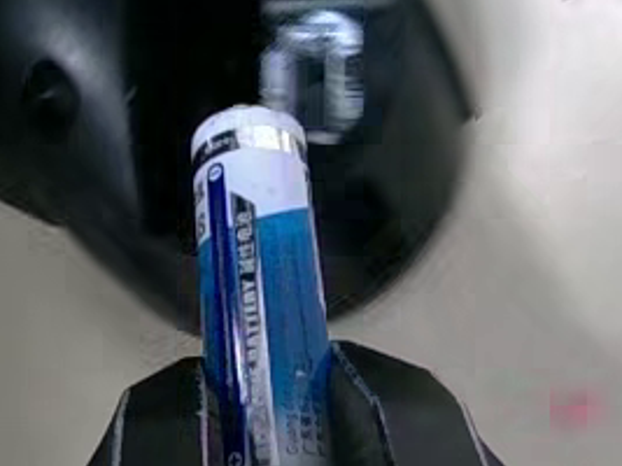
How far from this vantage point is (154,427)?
0.079 metres

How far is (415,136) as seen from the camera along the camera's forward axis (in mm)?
124

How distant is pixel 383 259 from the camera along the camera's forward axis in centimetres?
12.6

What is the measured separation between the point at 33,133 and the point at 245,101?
0.097ft

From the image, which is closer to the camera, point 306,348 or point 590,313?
point 306,348

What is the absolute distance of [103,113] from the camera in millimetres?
117

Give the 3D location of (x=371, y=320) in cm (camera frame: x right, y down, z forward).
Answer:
(0.8, 1.3, 13.5)

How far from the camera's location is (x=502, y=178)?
0.139m

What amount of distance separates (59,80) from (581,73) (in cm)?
7.5

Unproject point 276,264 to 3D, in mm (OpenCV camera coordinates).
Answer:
(-4, 3, 99)

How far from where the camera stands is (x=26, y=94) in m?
0.121

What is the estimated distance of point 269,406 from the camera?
0.089m

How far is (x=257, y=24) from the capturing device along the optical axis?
0.388ft

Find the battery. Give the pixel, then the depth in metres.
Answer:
[259, 308], 0.096 metres

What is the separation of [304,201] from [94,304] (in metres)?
0.047

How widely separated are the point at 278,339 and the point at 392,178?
0.120 ft
